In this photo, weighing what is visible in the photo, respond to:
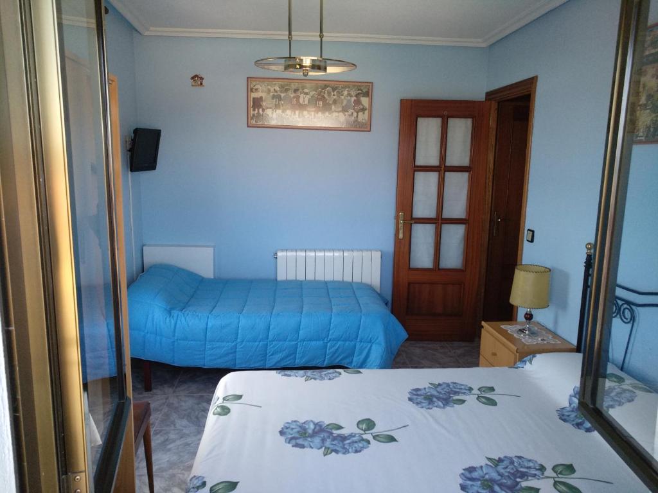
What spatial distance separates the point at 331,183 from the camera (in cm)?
432

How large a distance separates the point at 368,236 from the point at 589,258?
2.05m

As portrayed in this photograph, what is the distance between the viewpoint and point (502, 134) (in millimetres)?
4254

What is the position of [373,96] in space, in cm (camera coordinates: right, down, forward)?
(38, -130, 422)

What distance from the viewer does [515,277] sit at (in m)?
3.01

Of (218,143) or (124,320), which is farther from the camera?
(218,143)

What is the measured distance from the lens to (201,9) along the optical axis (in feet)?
11.3

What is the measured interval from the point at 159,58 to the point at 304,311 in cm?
246

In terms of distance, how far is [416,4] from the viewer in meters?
3.26

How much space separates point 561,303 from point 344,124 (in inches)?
90.1

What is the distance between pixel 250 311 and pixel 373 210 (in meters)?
1.57

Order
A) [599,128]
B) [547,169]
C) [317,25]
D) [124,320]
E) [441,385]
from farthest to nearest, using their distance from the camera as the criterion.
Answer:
[317,25] → [547,169] → [599,128] → [441,385] → [124,320]

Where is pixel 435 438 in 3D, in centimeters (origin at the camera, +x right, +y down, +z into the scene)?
(40, 72, 182)

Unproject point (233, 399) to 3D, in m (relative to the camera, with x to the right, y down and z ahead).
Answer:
(-0.41, 0.66, 2.09)

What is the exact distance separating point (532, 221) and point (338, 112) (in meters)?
1.86

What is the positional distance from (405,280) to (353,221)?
2.33 feet

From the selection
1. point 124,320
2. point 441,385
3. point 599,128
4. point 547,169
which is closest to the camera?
point 124,320

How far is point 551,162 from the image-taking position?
10.3 ft

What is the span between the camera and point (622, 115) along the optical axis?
1065 millimetres

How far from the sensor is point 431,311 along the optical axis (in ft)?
14.4

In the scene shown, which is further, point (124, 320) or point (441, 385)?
point (441, 385)

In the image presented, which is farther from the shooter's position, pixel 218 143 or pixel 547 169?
pixel 218 143

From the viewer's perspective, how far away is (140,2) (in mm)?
3348
